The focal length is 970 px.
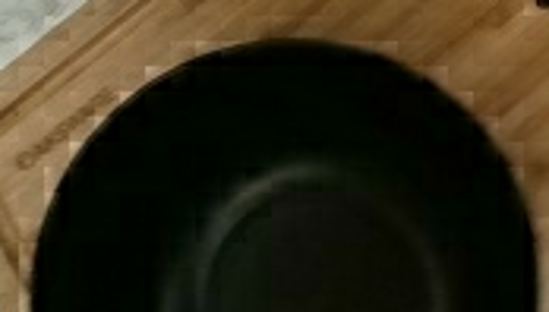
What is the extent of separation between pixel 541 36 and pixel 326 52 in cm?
10.5

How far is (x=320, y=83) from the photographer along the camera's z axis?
36.2cm

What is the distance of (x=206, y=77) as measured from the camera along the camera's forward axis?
35.5 cm

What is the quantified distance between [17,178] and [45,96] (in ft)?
0.123

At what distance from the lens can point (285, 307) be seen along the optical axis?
38.4 centimetres

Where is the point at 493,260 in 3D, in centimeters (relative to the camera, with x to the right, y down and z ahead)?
(7.9, 3.8, 34.4)

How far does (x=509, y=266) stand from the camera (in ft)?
1.082

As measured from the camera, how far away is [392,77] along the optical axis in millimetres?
342

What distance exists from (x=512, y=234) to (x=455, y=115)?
4.5 cm

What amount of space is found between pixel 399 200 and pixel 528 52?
0.082 metres

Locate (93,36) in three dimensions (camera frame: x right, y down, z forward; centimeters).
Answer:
(-7.8, -5.2, 44.0)

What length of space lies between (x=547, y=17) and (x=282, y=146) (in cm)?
12.2

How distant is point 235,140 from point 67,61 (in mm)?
97

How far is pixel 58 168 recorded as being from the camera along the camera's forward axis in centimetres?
42.1

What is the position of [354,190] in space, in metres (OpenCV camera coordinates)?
(0.032, 0.014, 0.390)

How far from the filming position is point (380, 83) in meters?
0.349

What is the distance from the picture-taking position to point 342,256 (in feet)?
1.262

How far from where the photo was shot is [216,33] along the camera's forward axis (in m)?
0.427
